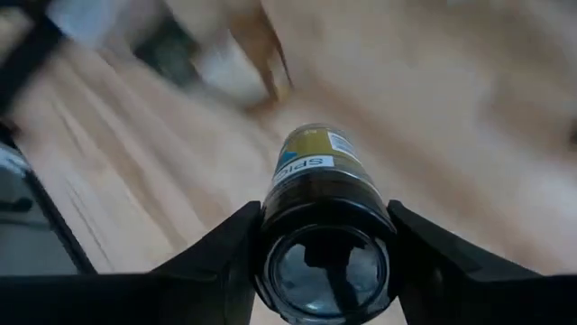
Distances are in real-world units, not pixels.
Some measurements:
est. distance the spot at pixel x=555, y=168 to the spot at pixel x=440, y=16	17.9 centimeters
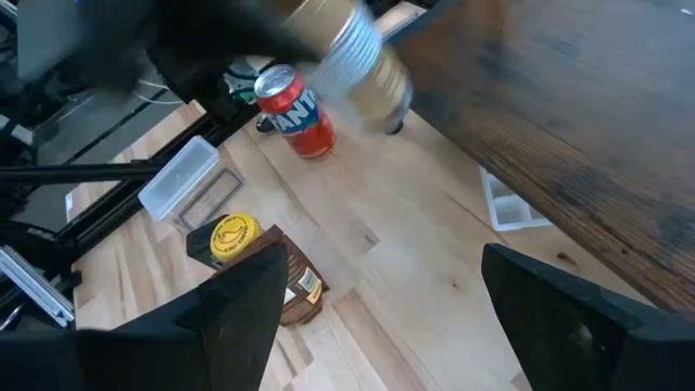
est. distance the spot at pixel x=209, y=299 to the spot at pixel x=308, y=188	41.2 centimeters
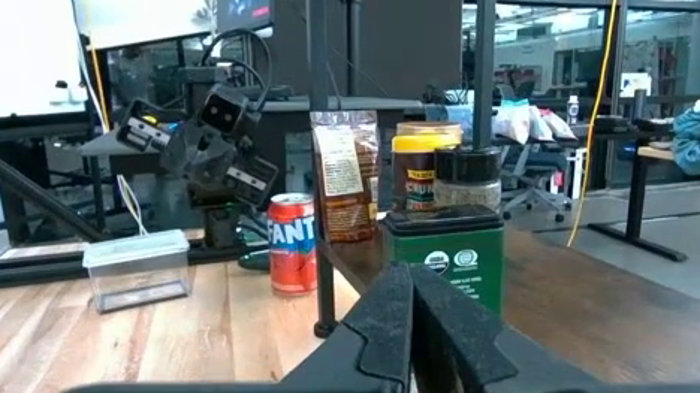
est. distance the spot at pixel x=418, y=38 to the spot at pixel x=11, y=145	283.2 centimeters
